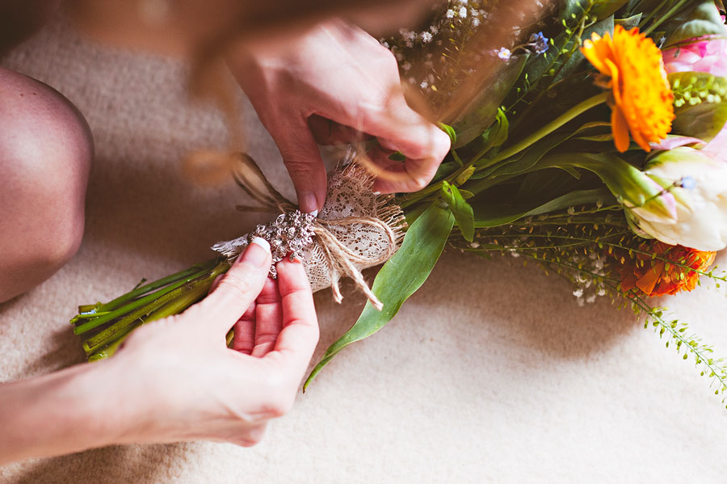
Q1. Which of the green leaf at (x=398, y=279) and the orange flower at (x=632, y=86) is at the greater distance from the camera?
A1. the green leaf

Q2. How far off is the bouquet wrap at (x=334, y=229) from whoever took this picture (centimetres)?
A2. 52.2 centimetres

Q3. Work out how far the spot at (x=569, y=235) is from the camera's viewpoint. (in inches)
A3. 22.1 inches

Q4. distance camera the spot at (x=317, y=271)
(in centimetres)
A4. 53.3 centimetres

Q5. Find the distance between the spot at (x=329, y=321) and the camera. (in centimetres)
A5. 59.6 centimetres

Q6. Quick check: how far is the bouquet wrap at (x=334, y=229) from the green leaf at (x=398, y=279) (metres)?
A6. 0.056 metres

